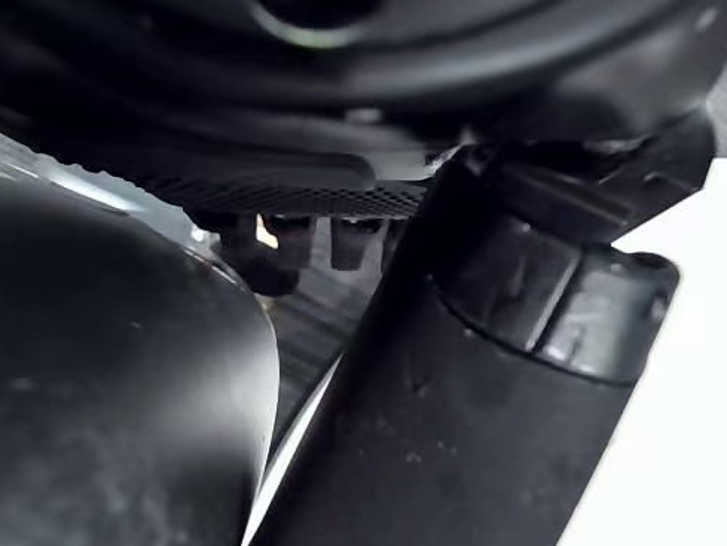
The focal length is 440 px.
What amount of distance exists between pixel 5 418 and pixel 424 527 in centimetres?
7.1

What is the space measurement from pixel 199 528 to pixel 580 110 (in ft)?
0.31

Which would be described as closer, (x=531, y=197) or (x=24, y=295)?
(x=531, y=197)

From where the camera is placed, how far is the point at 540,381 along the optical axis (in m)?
0.07

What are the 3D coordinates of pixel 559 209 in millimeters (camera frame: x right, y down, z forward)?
(27, -9, 65)

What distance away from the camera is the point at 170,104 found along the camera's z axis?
0.05 metres

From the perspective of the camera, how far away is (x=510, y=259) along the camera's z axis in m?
0.07

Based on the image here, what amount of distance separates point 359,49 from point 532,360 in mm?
47

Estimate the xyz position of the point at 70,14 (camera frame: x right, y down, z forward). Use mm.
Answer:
(-28, -25, 45)

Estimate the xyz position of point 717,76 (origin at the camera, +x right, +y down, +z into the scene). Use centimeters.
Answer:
(4.1, -2.2, 5.6)

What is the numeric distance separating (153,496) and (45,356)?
0.03 metres

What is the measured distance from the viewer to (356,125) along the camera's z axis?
0.06m

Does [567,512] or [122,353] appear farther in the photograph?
[122,353]

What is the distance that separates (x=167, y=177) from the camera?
0.220 ft

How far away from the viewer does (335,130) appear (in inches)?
2.19

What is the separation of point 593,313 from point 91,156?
0.07 meters

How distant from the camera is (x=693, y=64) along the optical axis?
0.05 m

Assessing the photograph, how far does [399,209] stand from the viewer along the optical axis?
0.288ft

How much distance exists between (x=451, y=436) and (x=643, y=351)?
3.1cm

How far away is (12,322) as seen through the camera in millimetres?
83

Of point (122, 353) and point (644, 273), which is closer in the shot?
point (644, 273)
